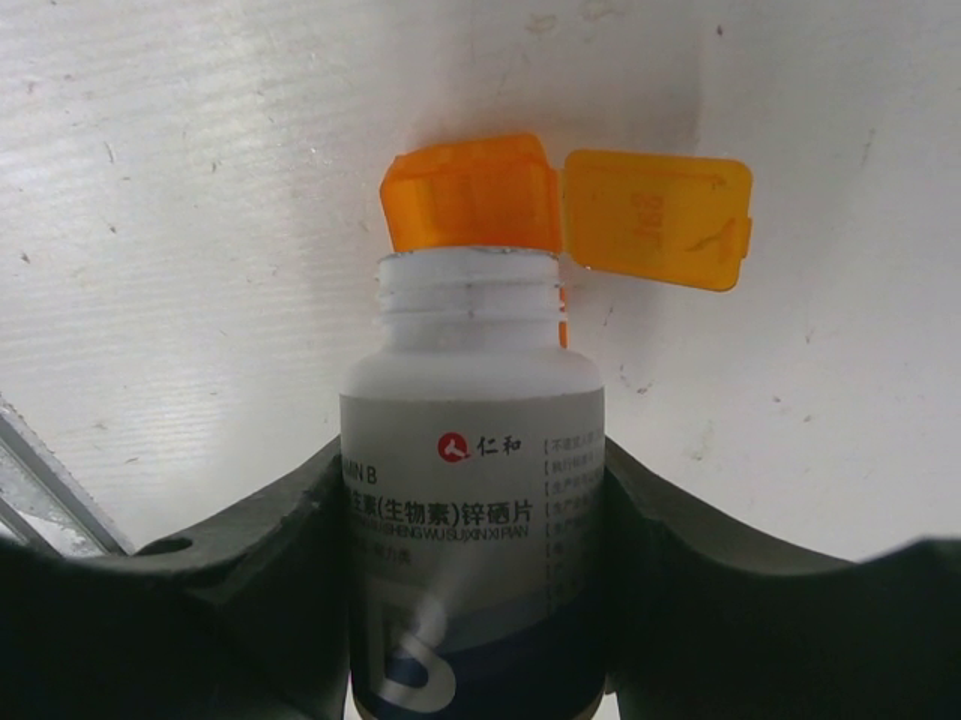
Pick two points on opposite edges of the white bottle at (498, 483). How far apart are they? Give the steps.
Actual size ≈ 4.5 cm
Endpoints: (346, 483), (599, 483)
Size in pixels = 599 - 346 = 253 px
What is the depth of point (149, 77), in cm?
13.4
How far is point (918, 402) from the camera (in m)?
0.200
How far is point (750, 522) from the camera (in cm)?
24.1
